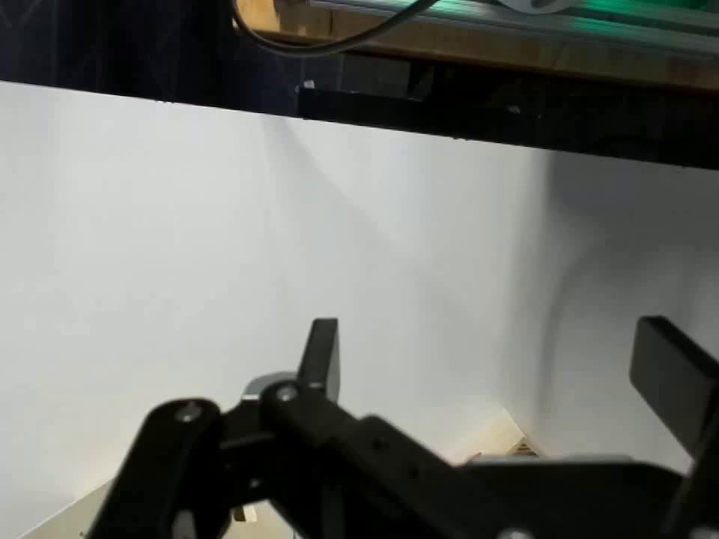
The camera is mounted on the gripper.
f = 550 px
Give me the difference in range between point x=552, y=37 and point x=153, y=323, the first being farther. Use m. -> 0.100
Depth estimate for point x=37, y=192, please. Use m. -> 0.487
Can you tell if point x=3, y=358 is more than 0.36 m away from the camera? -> Yep.
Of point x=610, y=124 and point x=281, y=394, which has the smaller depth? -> point x=281, y=394
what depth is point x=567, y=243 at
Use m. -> 0.494
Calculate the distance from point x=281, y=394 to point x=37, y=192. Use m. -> 0.463
